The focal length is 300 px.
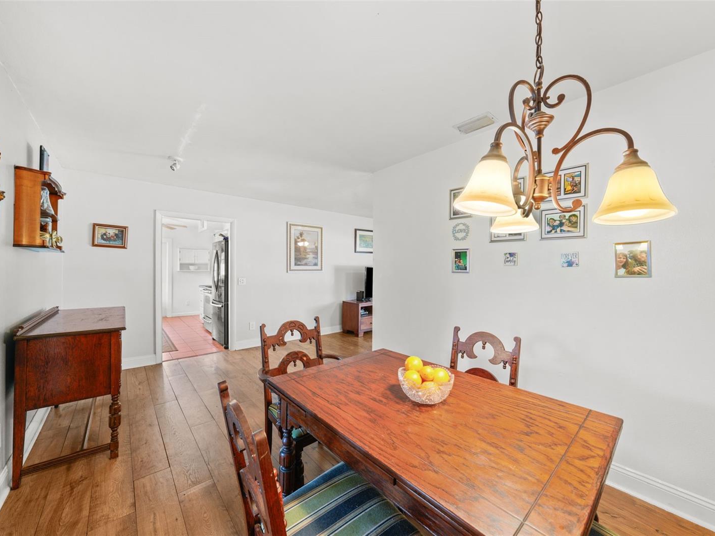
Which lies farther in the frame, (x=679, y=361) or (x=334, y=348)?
(x=334, y=348)

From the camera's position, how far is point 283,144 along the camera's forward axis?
2703mm

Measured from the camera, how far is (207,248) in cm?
842

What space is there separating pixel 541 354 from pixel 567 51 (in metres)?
1.82

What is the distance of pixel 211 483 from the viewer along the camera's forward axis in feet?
5.93

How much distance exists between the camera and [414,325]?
295cm

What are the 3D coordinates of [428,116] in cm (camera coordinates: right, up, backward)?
(52, 112, -220)

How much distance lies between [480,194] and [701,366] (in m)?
1.67

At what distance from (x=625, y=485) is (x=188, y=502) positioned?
2527 mm

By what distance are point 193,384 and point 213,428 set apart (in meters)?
1.09

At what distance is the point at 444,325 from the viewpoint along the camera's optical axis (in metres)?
2.69

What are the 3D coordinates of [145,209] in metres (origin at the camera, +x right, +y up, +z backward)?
(-2.73, 0.75, -3.84)

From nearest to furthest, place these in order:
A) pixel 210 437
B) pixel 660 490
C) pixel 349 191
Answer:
1. pixel 660 490
2. pixel 210 437
3. pixel 349 191

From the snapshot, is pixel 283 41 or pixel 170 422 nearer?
pixel 283 41

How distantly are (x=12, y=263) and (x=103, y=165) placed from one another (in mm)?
1882

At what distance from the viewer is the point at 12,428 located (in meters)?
1.82

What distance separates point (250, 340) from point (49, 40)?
13.0ft

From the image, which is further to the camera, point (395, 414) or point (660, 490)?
point (660, 490)

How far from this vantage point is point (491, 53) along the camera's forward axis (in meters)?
1.55

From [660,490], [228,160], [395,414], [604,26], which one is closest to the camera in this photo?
[395,414]

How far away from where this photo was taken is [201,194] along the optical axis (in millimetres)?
4251

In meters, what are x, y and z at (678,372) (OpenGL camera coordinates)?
(1.72, -0.56, -1.59)

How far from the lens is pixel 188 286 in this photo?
8245 mm
